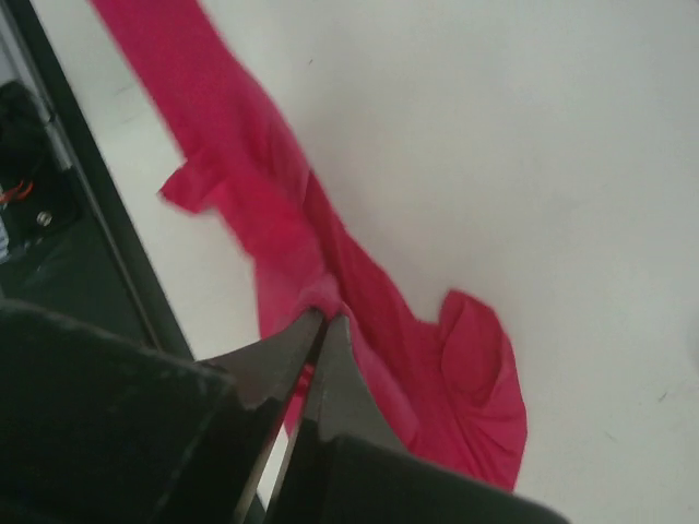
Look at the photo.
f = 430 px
What's the camera depth reading for the surface at (458,189)? Use mm. Tell me briefly.

Close to 353 millimetres.

What's the z-distance of the surface at (428,139) from the camera? Use mm. Tell me briefly.

The depth is 359 millimetres.

the depth at the surface at (375,128)? Use mm. Tell me briefly.

Around 365 millimetres.

Range to the surface at (520,254)? Use mm. Tell me briefly.

I'd estimate 344 millimetres.

How much distance separates the camera from the surface at (597,261)? Use mm. Tell me briefly.

The depth is 338 millimetres.

what depth is the surface at (439,109) at
Use mm. Tell me briefly.

It's 361 millimetres away.

Could you work out the distance between the surface at (428,139) and the surface at (597,261)? Use mm. Tell me briefly.

169 millimetres

